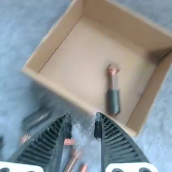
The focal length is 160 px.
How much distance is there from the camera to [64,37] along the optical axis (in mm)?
255

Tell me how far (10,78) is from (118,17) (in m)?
0.182

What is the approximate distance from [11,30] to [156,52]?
0.232 metres

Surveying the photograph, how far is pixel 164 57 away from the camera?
0.251 meters

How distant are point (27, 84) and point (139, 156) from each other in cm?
19.5

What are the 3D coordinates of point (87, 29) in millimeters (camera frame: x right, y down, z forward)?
(2, -93, 268)

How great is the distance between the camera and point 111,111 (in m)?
0.223

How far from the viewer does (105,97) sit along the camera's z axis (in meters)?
0.239

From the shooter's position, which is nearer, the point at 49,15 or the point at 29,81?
the point at 29,81

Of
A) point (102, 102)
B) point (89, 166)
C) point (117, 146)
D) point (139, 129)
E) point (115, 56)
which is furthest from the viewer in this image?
point (115, 56)

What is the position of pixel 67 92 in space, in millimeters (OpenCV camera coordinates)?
(-27, 9, 235)

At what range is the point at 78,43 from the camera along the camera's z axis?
0.260m

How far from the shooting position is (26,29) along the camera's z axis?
26.0 centimetres

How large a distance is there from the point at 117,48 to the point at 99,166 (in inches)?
6.95

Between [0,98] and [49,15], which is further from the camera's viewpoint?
[49,15]

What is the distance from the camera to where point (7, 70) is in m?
0.238

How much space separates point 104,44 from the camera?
0.263 metres
